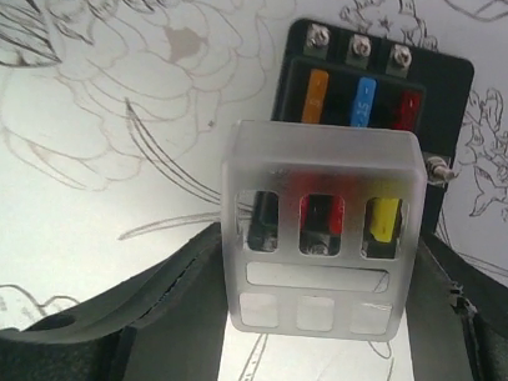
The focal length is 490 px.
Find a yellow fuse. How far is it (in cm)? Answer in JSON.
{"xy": [385, 207], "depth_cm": 12.2}
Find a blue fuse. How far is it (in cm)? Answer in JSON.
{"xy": [365, 98], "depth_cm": 15.2}
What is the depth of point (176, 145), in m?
0.17
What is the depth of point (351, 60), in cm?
17.1
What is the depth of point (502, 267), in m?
0.20
